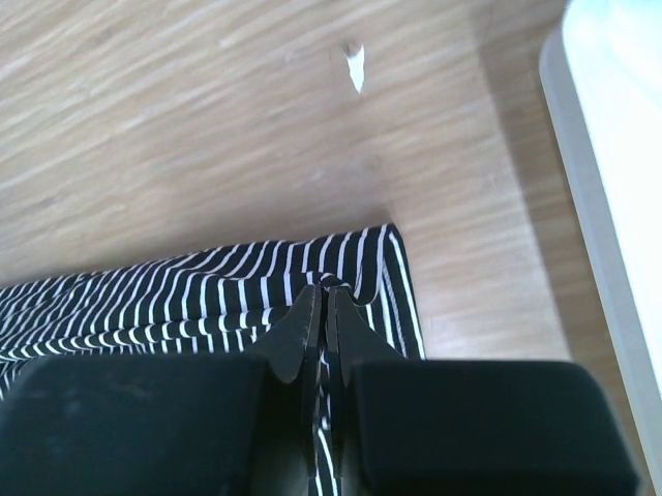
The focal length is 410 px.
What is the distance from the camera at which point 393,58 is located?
7.72 inches

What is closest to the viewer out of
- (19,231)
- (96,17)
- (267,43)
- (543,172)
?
(543,172)

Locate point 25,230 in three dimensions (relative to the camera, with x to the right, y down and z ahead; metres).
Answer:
(-0.218, -0.012, 0.285)

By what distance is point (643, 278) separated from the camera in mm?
186

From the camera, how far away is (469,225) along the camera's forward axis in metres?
0.204

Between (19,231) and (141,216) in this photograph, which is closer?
(141,216)

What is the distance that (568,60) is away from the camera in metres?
0.158

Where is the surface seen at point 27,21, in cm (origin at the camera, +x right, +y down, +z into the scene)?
(-18.7, -13.9, 24.6)

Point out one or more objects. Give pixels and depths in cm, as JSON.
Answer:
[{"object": "tray", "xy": [610, 155], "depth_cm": 17.9}]

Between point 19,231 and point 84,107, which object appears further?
point 19,231

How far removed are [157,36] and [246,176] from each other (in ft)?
0.304

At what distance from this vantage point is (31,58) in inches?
9.89

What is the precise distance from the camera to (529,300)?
0.205 m

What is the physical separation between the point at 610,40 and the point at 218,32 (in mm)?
186

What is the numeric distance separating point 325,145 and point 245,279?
83mm

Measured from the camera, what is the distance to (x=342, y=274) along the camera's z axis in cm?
20.5

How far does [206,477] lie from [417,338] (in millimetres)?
190

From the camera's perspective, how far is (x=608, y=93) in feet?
0.565
